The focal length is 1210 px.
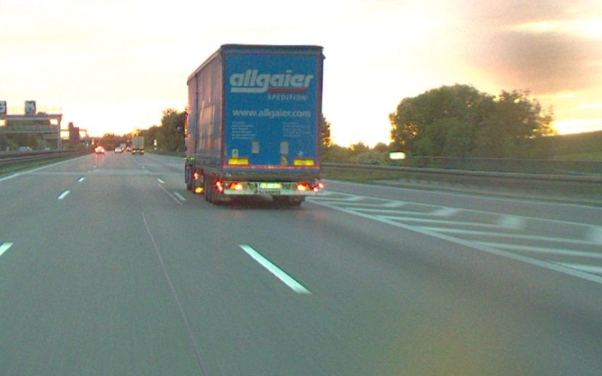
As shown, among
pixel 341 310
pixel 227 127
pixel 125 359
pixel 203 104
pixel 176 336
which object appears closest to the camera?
pixel 125 359

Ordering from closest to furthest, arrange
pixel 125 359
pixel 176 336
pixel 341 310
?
pixel 125 359 < pixel 176 336 < pixel 341 310

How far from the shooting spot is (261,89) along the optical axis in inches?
1174

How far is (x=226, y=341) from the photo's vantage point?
379 inches

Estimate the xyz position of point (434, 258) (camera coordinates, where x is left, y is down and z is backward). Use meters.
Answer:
(-1.83, 0.93, -17.33)

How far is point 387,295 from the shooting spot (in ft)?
42.5

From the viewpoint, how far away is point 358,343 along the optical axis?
9.80 m

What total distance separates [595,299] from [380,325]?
320cm

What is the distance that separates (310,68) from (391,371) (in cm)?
2174

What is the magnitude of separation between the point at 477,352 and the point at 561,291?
4696 millimetres

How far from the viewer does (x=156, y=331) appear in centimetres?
1002

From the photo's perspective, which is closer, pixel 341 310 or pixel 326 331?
pixel 326 331

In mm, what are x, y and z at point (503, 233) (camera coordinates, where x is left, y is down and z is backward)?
(-3589, 763, -22495)

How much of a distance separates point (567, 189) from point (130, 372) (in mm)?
33098

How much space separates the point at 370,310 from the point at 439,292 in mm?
1995

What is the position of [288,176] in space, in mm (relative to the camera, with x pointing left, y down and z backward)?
(347, -303, -32795)

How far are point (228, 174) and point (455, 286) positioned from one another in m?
16.3

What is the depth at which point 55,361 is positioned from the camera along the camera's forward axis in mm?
8560

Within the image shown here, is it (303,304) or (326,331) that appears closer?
(326,331)

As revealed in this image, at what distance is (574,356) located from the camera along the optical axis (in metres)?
9.48

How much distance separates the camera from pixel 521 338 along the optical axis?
33.7ft

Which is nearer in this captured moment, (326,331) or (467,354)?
(467,354)

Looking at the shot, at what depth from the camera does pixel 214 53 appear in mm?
33767
